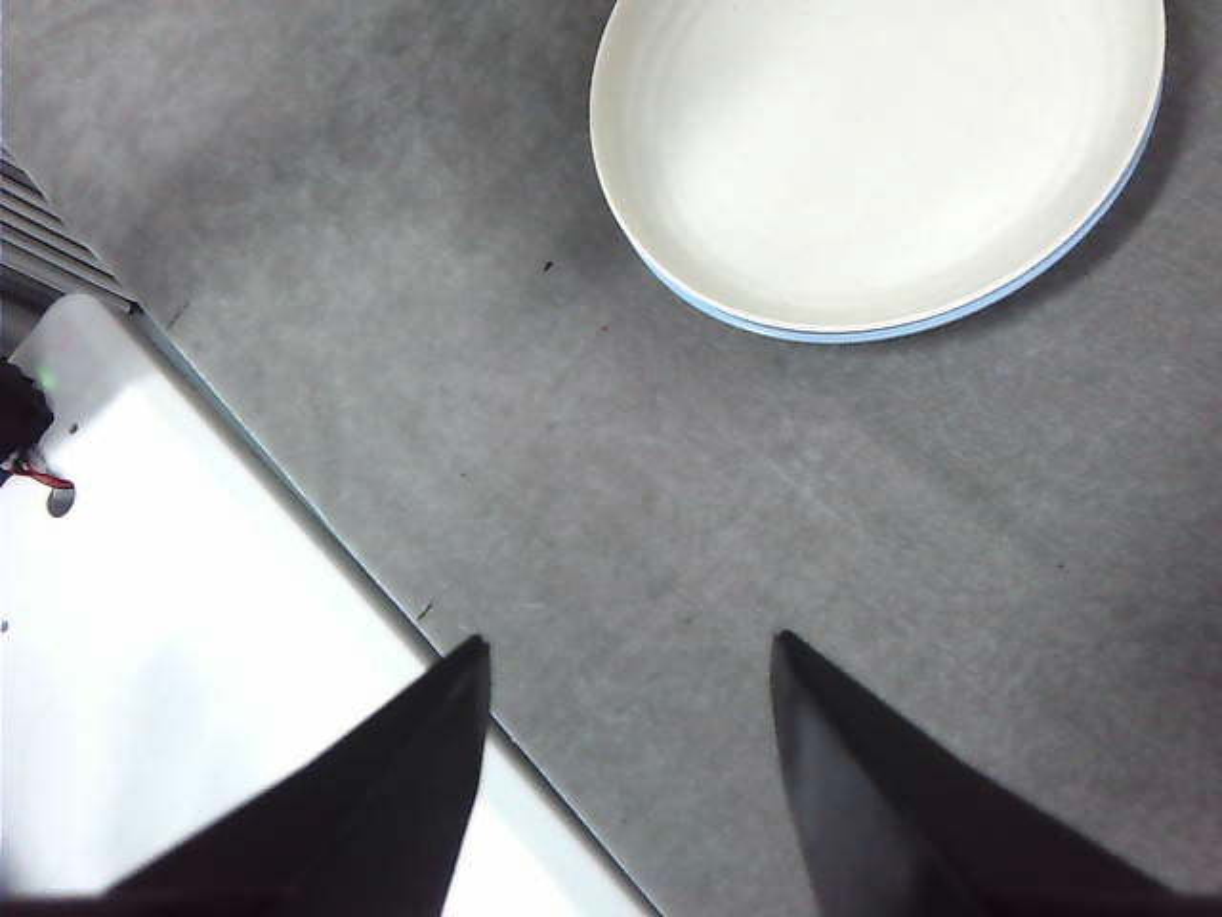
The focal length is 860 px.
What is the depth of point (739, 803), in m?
0.298
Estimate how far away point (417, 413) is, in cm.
38.3
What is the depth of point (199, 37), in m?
0.496
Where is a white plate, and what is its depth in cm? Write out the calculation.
Location: (869, 155)
Edge pixels: (596, 171), (1133, 171)
Size in the image = 1133 − 596 = 537 px
Real size ≈ 18.8 cm
Distance from the camera = focal length × real size / size in the image = 860 × 18.8 / 537 = 30.1 cm
